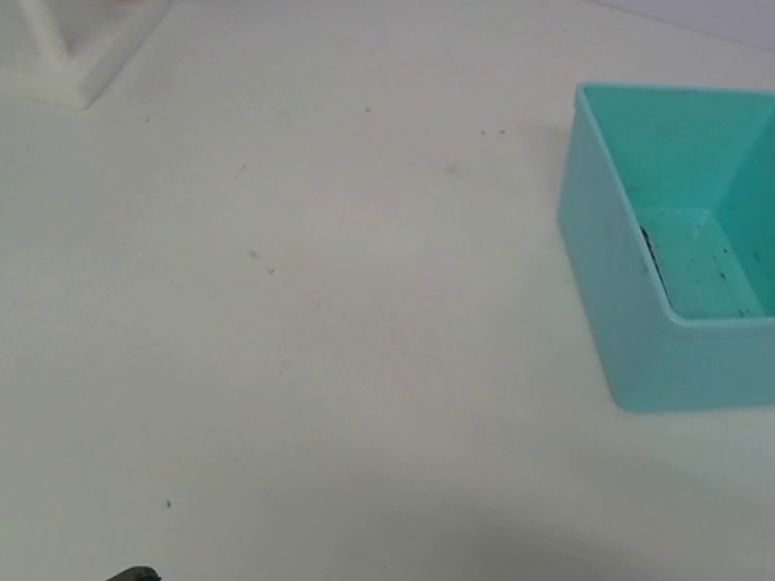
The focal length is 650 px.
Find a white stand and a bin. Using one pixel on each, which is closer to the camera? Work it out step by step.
White stand: pixel (45, 50), depth ~ 33.6 cm
Bin: pixel (694, 362), depth ~ 24.6 cm
Compare the depths: 24.6 < 33.6
Closer to the camera: bin
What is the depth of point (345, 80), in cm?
39.3
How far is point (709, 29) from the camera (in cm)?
47.5
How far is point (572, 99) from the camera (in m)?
0.414
